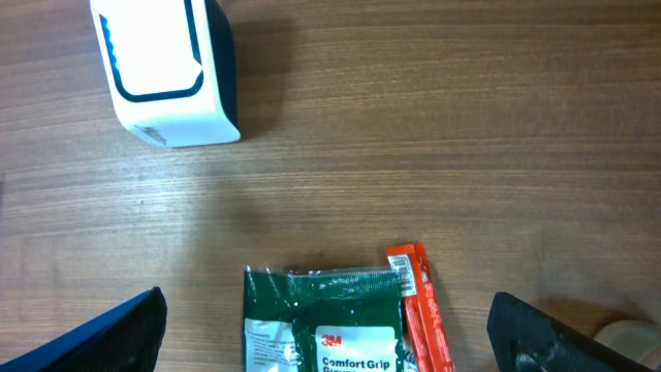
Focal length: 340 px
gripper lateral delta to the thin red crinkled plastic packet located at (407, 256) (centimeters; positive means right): 6
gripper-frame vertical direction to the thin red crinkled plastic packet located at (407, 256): down
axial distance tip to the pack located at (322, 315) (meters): 0.12
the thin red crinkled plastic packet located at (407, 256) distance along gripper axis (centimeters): 15
